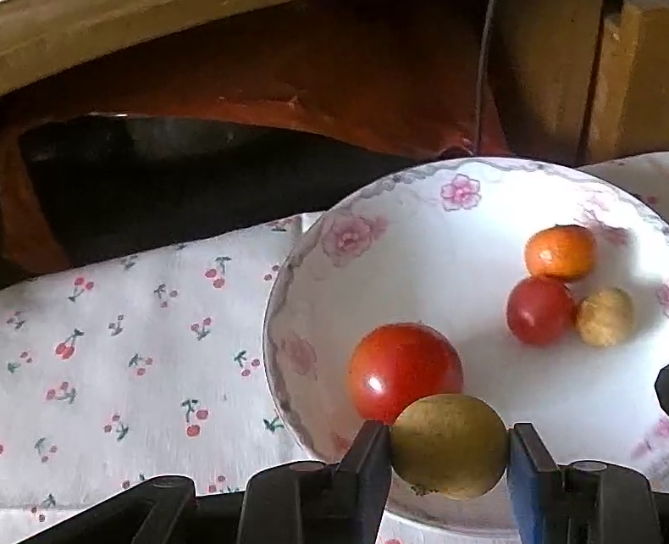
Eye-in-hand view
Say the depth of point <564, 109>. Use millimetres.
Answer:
388 mm.
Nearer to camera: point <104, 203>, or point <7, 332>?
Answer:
Point <7, 332>.
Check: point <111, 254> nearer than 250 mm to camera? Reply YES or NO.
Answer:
NO.
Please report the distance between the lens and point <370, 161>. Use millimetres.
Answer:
380 mm.
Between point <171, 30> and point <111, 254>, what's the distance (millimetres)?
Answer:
162 mm.
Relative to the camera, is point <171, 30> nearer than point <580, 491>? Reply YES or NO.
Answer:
NO.
